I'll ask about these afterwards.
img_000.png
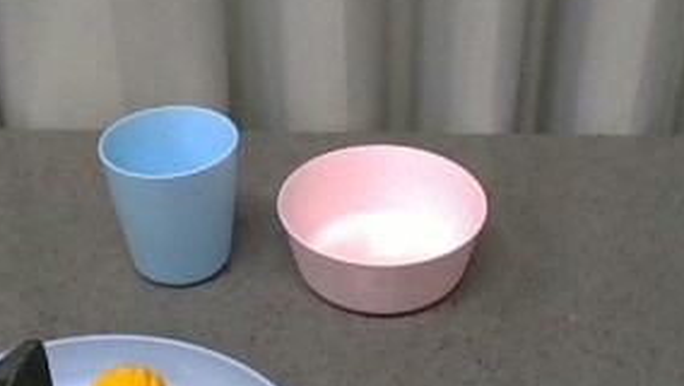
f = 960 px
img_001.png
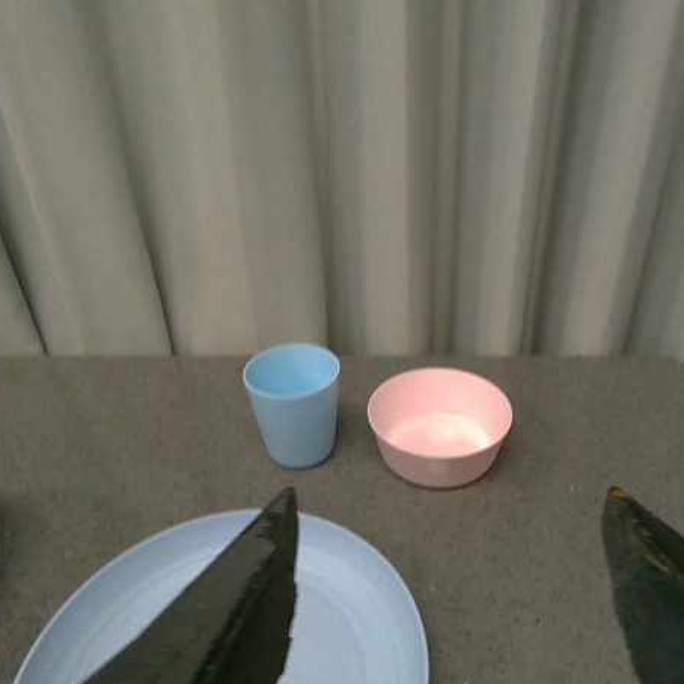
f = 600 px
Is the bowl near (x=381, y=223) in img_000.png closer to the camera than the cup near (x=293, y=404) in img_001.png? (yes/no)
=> No
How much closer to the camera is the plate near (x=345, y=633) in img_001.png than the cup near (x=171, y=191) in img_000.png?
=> 144 millimeters
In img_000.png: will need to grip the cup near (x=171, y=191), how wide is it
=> 67 millimeters
